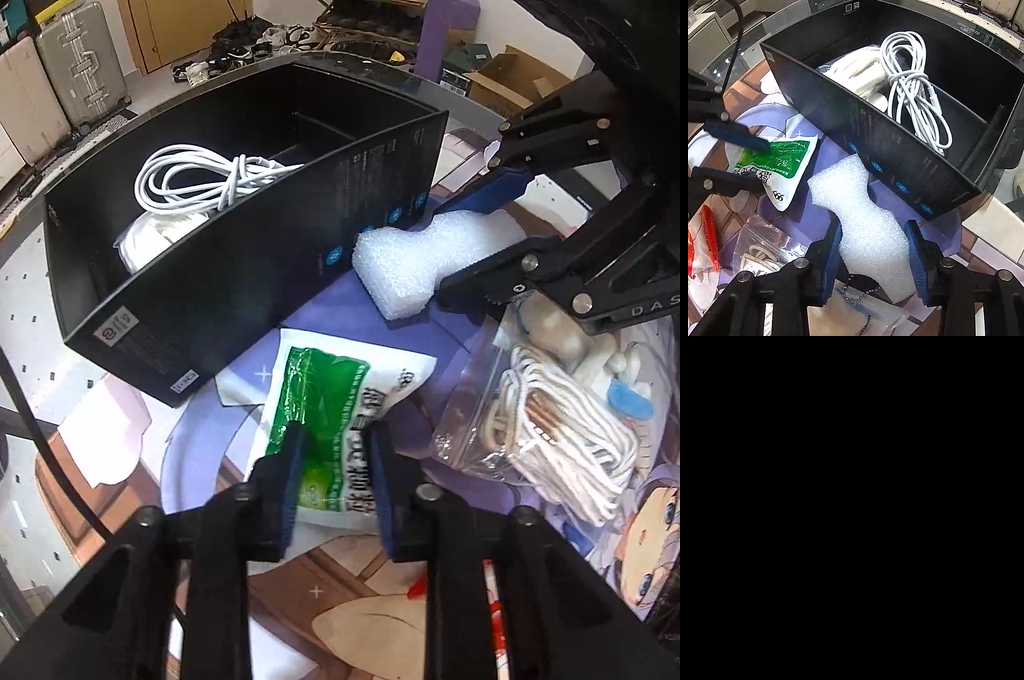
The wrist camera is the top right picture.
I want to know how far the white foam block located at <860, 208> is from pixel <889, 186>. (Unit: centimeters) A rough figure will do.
4
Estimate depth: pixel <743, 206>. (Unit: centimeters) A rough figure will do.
16
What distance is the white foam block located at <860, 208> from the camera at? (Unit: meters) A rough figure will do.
0.11
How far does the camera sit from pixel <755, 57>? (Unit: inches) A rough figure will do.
11
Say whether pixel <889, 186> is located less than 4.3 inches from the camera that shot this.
No.
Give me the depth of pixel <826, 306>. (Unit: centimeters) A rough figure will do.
10
